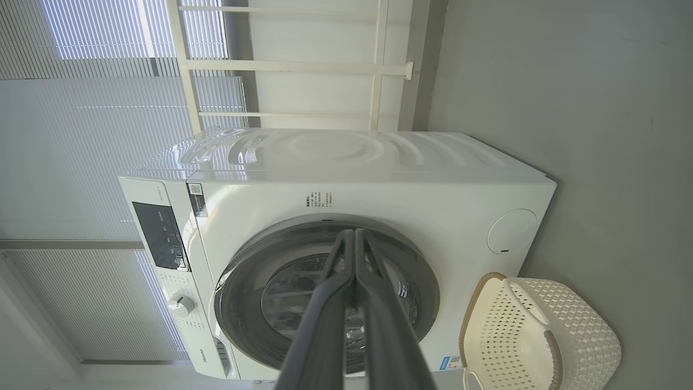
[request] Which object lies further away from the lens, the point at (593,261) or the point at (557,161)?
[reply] the point at (557,161)
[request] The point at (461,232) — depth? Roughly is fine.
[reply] about 47 centimetres
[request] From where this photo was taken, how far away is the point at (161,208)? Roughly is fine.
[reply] about 43 centimetres
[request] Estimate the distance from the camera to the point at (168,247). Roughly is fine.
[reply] about 46 centimetres
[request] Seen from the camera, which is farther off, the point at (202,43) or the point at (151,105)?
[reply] the point at (151,105)
